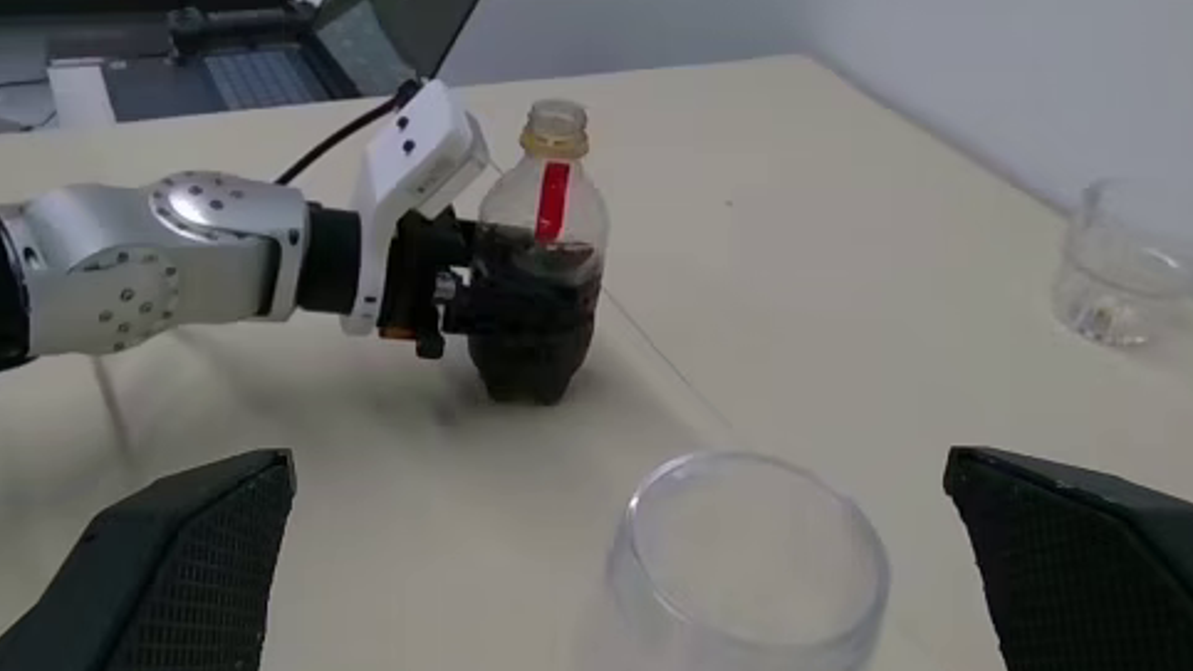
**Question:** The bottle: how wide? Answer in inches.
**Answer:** 2.3 inches

